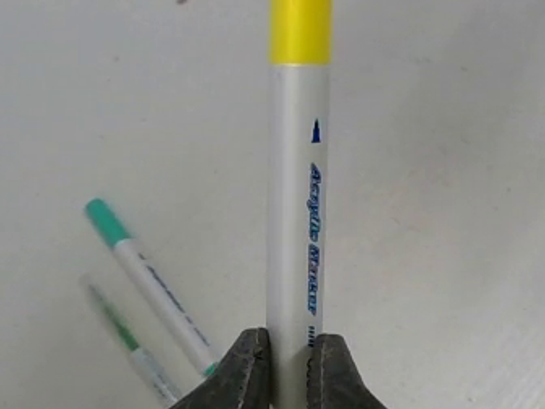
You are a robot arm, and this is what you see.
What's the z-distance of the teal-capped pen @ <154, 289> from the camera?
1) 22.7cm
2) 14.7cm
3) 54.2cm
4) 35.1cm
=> 4) 35.1cm
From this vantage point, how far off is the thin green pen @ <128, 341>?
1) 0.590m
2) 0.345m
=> 2) 0.345m
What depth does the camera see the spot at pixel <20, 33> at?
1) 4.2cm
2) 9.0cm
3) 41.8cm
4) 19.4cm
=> 3) 41.8cm
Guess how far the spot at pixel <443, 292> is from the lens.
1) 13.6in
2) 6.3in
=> 1) 13.6in
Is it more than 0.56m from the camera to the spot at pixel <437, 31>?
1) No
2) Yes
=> 1) No
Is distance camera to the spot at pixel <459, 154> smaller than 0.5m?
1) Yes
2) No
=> 1) Yes
